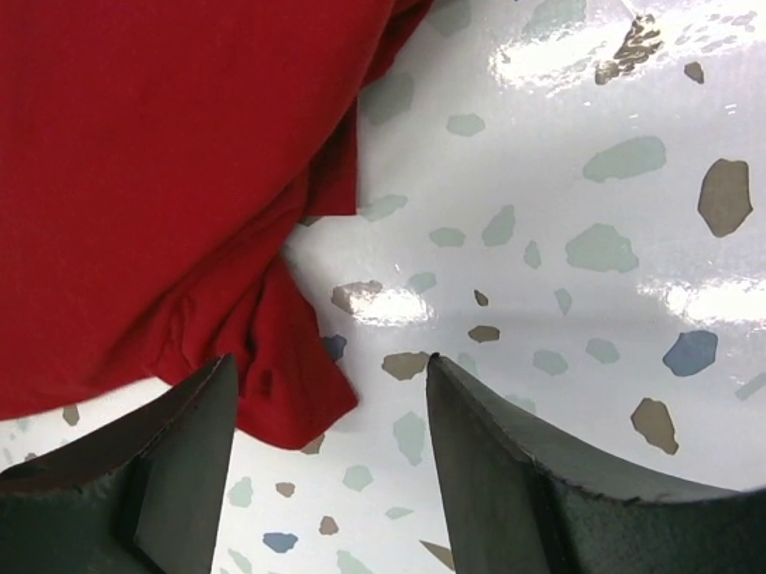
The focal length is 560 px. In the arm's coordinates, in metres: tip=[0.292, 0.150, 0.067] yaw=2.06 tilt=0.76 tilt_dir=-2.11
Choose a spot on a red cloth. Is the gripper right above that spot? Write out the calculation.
Red cloth: at (109, 133)
Going straight down, the gripper lands at: (401, 318)
Gap right in the image ~ -0.100 m
Gap up in the image ~ 0.065 m
Image right, in the arm's axes = (cos(yaw), sin(yaw)) = (cos(2.06), sin(2.06)) = (-0.470, 0.883)
Image up, in the arm's axes = (-sin(yaw), cos(yaw)) = (-0.883, -0.470)
Move = gap right * image right + gap up * image up = -0.100 * (-0.470, 0.883) + 0.065 * (-0.883, -0.470) = (-0.010, -0.119) m
New position = tip + move = (0.292, 0.150) + (-0.010, -0.119) = (0.282, 0.031) m
Distance to move = sqrt((-0.010)**2 + (-0.119)**2) = 0.119 m
Lined up (within 0.02 m)? 0.119 >= 0.02, so no
